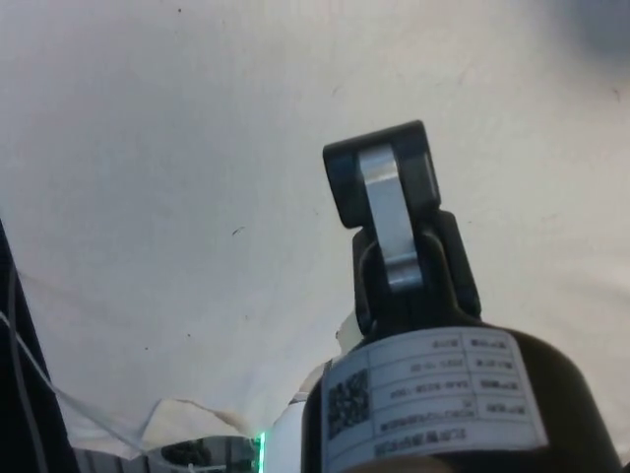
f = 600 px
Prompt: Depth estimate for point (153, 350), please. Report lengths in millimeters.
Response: about 714 millimetres

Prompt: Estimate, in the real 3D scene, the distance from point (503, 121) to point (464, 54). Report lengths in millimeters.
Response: about 73 millimetres

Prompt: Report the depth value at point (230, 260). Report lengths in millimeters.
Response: about 617 millimetres

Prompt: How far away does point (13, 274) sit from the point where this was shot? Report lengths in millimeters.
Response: about 635 millimetres

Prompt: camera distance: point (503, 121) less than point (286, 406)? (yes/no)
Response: yes

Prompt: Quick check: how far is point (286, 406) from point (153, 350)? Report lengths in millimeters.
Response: about 180 millimetres

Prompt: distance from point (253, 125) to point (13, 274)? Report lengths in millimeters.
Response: about 320 millimetres

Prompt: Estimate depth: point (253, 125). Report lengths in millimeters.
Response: about 513 millimetres

